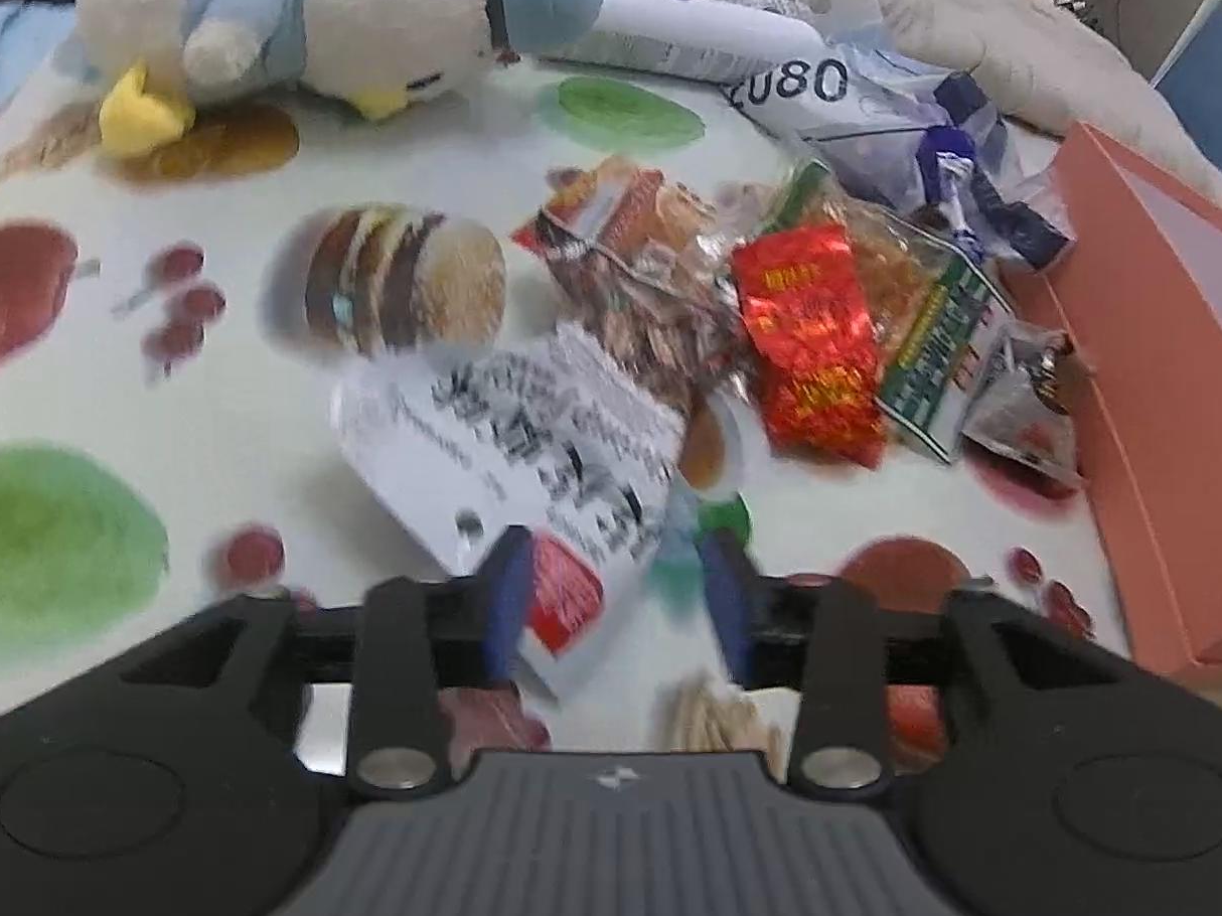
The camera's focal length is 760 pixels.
Moving the red foil tea packet at 803,307 toward the plush bird at 378,7: is that a move to the left or to the right in this view?
Left.
To head to the plush bird at 378,7, should the red foil tea packet at 803,307 move down or up in the image?
Up.
